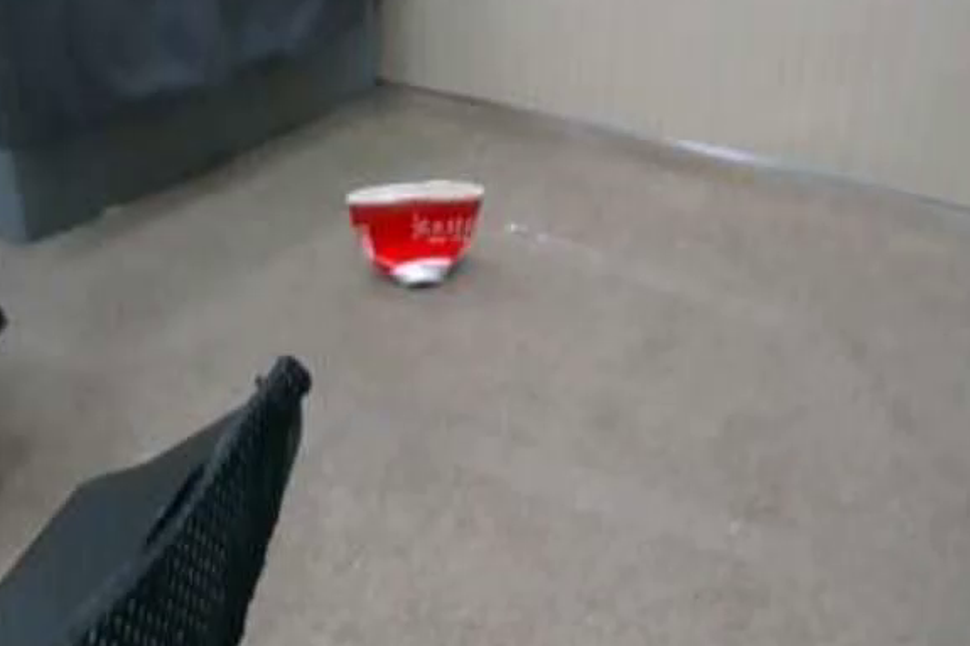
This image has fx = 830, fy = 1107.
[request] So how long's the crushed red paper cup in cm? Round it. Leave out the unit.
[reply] 13
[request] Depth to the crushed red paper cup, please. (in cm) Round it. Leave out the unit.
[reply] 96
